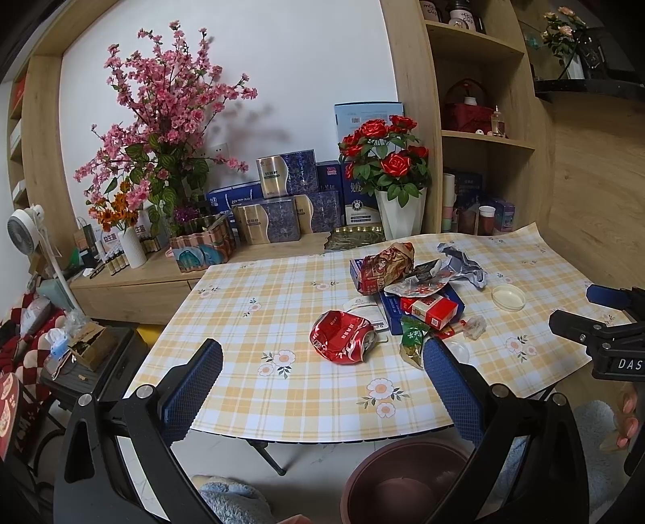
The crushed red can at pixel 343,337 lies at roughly 16 in from the camera.
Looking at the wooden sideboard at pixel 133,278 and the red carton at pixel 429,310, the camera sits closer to the red carton.
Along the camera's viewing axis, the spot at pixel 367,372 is 14 in out.
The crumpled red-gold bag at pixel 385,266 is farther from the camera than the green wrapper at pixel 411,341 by 3 in.
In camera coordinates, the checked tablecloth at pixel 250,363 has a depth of 16 in.
